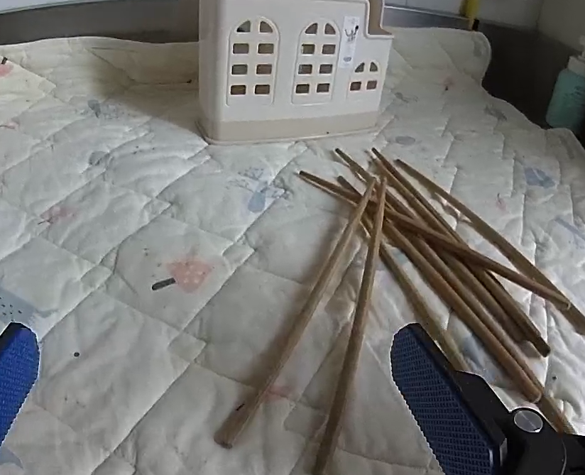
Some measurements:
Relative to the camera, the chopsticks at x=411, y=256 sit at a depth of 30.1 centimetres.
By my estimate, the point at x=8, y=64 is 39.0 centimetres from the camera.
The camera sees the point at x=405, y=152 at a depth of 42.8 centimetres.
The image puts the point at x=510, y=265 at a depth of 31.0 centimetres.
Depth comparison of the point at x=145, y=95 and the point at x=268, y=179: the farther is the point at x=145, y=95.
In camera coordinates, the point at x=454, y=154 has a depth of 44.4 centimetres.
